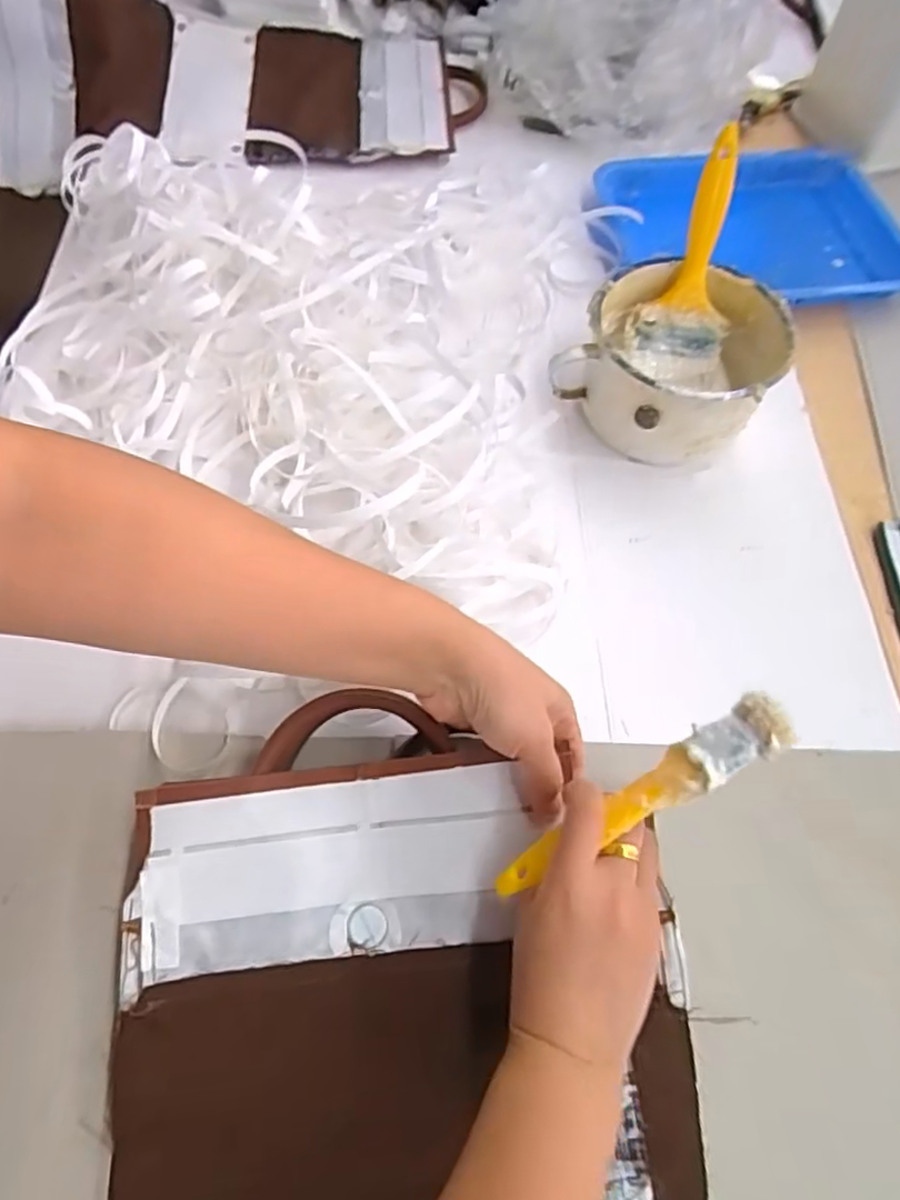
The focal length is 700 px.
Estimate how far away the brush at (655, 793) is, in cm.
32.2
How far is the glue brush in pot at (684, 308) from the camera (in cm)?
52.8
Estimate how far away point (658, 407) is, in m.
0.500
